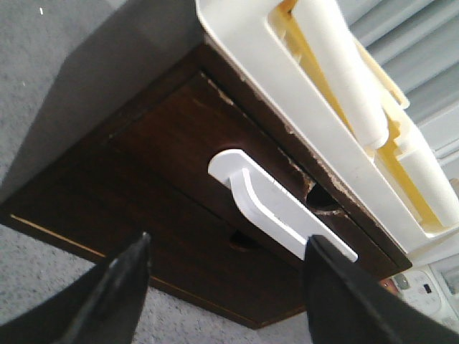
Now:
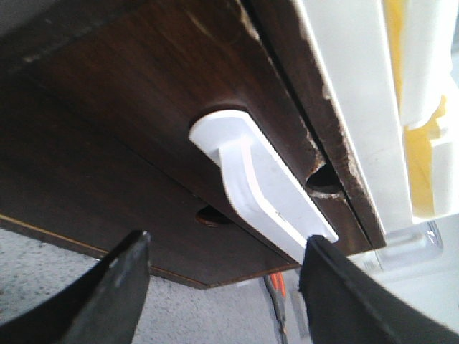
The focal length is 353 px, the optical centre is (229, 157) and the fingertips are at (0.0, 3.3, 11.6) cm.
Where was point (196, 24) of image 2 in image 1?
[196, 102]
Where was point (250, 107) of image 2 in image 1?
[243, 146]
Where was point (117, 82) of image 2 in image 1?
[160, 142]
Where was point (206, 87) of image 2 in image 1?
[211, 137]
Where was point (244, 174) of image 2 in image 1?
[245, 188]
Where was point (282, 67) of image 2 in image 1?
[254, 118]
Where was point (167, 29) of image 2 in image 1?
[182, 107]
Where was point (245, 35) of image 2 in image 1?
[225, 103]
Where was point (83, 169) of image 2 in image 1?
[145, 205]
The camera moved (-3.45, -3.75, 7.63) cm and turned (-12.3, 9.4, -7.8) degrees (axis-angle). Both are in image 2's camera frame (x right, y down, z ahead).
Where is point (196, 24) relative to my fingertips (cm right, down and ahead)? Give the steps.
Same point in image 1: (196, 102)
Lens distortion: small
Without the rotation = (196, 102) rotated by (12.3, -9.4, 7.8) degrees = (146, 9)
Parallax in x = 146 - 196 = -50 px
Pixels from centre = 146 - 229 = -83 px
Depth = (focal length · move right - pixels from centre · move ahead) / parallax = (353 · (-3.45) - (-83) · 7.63) / (-50) = (-1217.85 - (-633.29)) / (-50) = -584.56 / (-50) = 11.7 cm
Right of the camera = (x - centre x) · depth / focal length = (196 - 229) · 11.7 / 353 = -1.1 cm
Down from the camera = (y - centre y) · depth / focal length = (24 - 157) · 11.7 / 353 = -4.4 cm
From the fingertips = (right, down, depth) - fingertips = (-1.1, -4.4, 11.7) - (0.0, 3.3, 11.6) = (-1.1, -7.7, 0.1) cm
Between the fingers? no
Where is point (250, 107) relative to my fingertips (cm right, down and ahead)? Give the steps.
Same point in image 1: (243, 146)
Lens distortion: small
Without the rotation = (243, 146) rotated by (12.3, -9.4, 7.8) degrees = (191, 66)
Parallax in x = 191 - 250 = -59 px
Pixels from centre = 191 - 229 = -38 px
Depth = (focal length · move right - pixels from centre · move ahead) / parallax = (353 · (-3.45) - (-38) · 7.63) / (-59) = (-1217.85 - (-289.94)) / (-59) = -927.91 / (-59) = 15.7 cm
Right of the camera = (x - centre x) · depth / focal length = (250 - 229) · 15.7 / 353 = 0.9 cm
Down from the camera = (y - centre y) · depth / focal length = (107 - 157) · 15.7 / 353 = -2.2 cm
From the fingertips = (right, down, depth) - fingertips = (0.9, -2.2, 15.7) - (0.0, 3.3, 11.6) = (0.9, -5.5, 4.1) cm
Between the fingers? no
